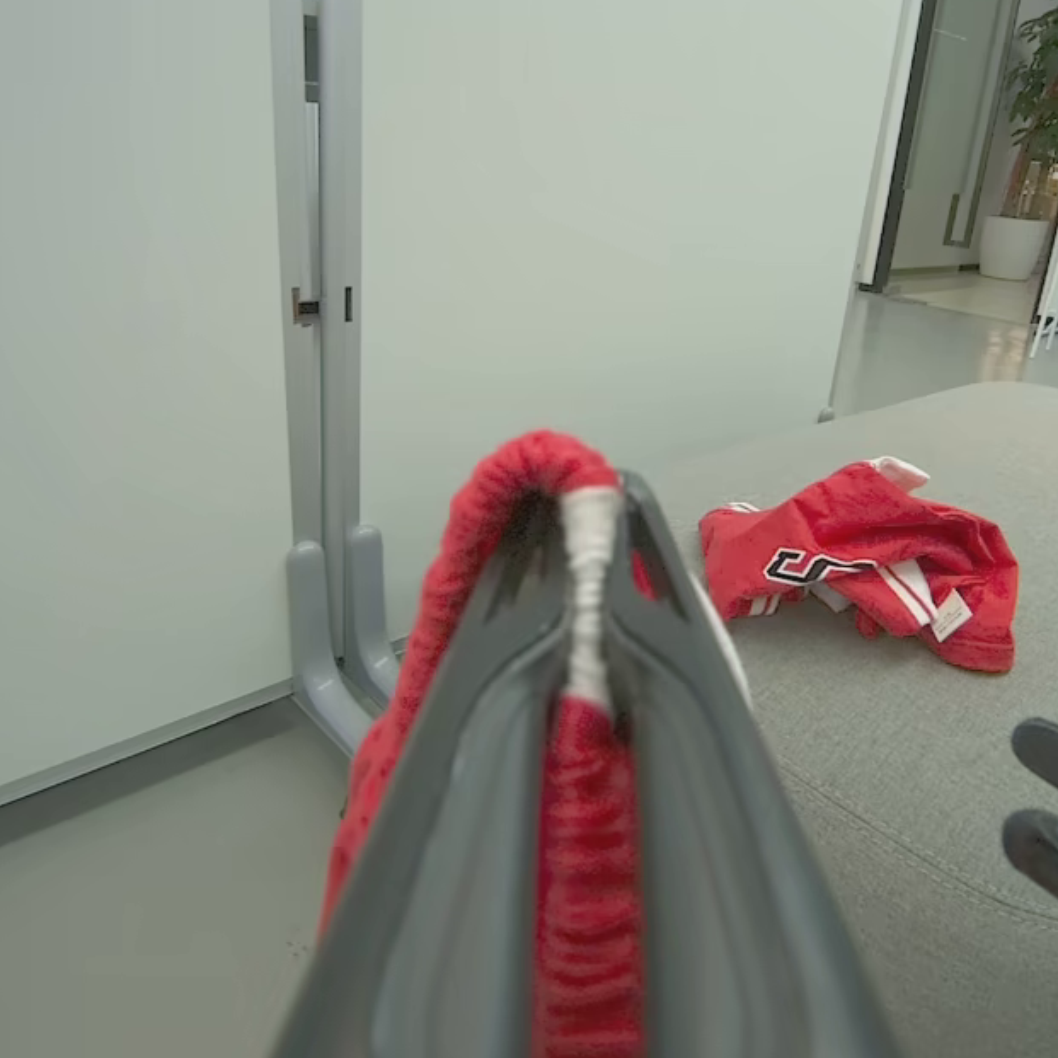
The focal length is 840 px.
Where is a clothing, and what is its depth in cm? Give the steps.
Pixel: (895, 557)
Endpoints: (704, 517), (1018, 581)
Span in the image = sqrt((1018 - 704)^2 + (581 - 517)^2) = 320 px
Physical span ≈ 20.3 cm
Distance from the camera = focal length * physical span / span in the image = 840 * 20.3 / 320 = 53.3 cm
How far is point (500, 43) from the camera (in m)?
0.850
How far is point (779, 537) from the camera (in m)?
0.519
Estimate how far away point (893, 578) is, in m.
0.512
